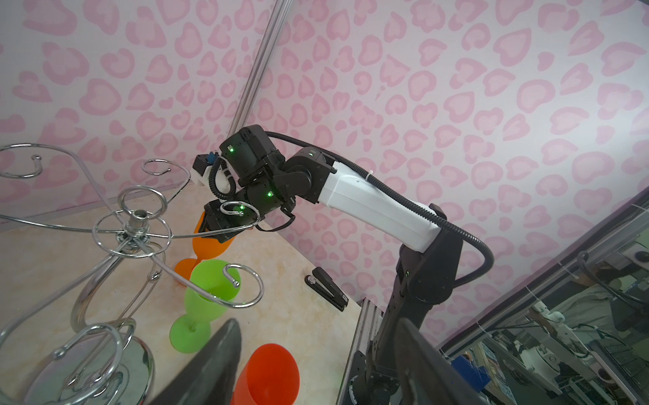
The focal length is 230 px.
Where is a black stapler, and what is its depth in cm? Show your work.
Position in the image: (328, 287)
Opposite edges: (312, 274), (347, 302)
Size in pixels = √((347 - 312)² + (302 - 274)²) = 45 px
True size ≈ 13.7 cm
Depth = focal length × true size / size in pixels = 230 × 13.7 / 45 = 70.0 cm
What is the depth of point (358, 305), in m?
0.778
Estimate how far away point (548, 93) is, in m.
0.535
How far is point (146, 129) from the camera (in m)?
0.579
